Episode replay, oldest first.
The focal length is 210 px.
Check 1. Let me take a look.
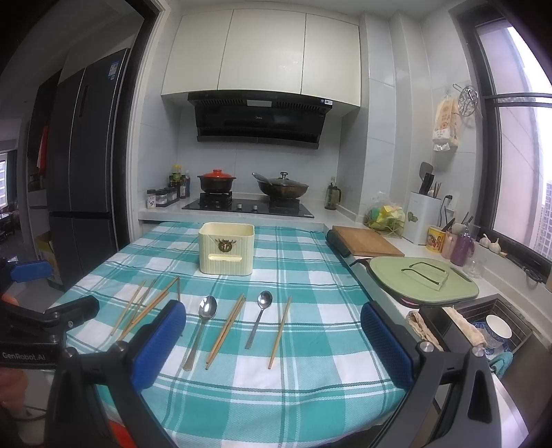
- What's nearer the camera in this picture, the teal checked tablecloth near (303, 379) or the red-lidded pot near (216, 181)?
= teal checked tablecloth
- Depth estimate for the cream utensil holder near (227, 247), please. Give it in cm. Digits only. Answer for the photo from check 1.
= 57.6
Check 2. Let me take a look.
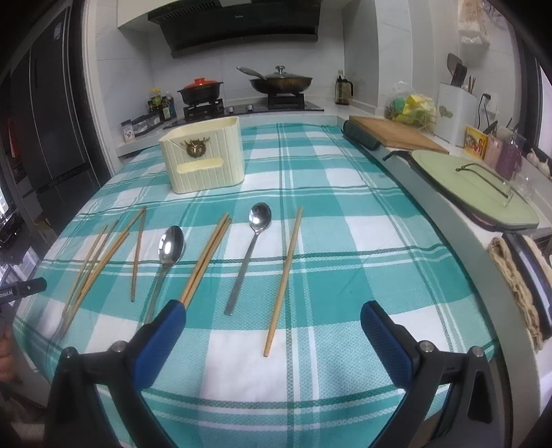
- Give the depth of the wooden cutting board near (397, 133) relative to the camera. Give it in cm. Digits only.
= 45.7
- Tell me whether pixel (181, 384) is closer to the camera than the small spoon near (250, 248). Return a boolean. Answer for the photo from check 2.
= true
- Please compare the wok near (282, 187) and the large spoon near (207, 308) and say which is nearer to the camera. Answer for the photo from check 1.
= large spoon
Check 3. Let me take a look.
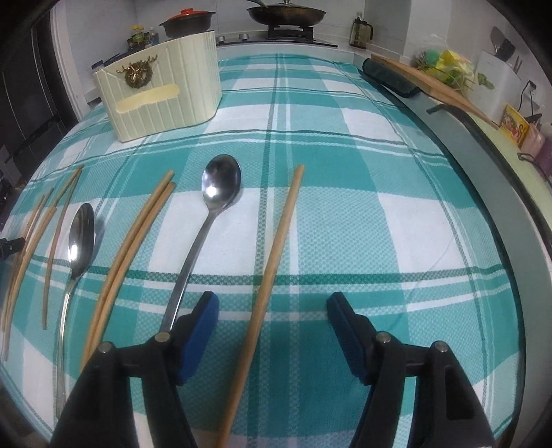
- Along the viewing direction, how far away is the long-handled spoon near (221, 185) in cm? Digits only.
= 15.0
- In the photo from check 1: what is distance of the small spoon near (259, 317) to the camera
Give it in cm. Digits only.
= 44.5
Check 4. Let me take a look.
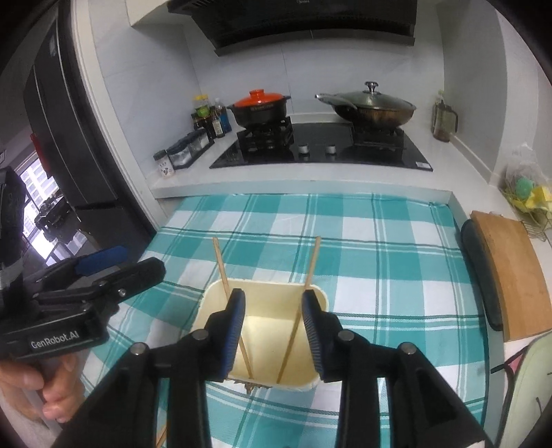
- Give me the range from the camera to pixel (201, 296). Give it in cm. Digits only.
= 41.1
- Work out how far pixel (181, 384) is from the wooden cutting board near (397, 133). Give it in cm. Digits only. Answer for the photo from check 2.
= 67.6
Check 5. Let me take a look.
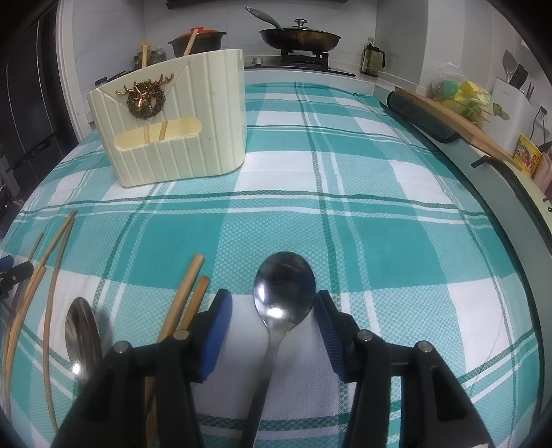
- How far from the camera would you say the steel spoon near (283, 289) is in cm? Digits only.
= 10.6
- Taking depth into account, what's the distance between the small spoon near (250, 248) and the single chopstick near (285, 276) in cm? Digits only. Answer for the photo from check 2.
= 6.5
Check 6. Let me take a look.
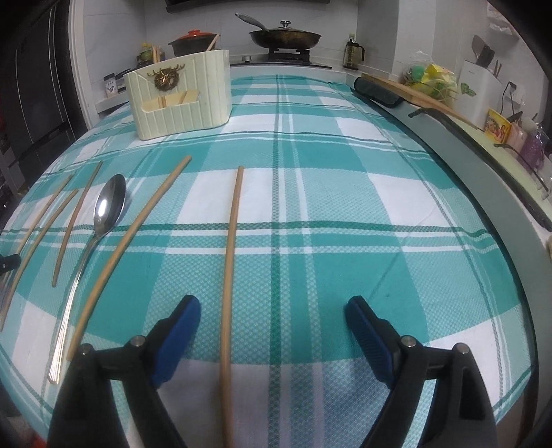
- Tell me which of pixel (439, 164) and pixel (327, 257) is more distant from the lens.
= pixel (439, 164)
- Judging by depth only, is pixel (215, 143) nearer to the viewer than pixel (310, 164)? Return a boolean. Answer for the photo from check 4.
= false
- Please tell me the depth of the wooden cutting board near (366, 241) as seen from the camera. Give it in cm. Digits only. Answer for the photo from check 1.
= 76.4
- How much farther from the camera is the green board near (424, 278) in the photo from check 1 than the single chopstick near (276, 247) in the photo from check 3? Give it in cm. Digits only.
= 34.6
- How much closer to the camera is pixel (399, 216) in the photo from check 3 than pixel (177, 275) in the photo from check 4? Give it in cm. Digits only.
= 31.0
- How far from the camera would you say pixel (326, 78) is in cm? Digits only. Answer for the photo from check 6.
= 55.7
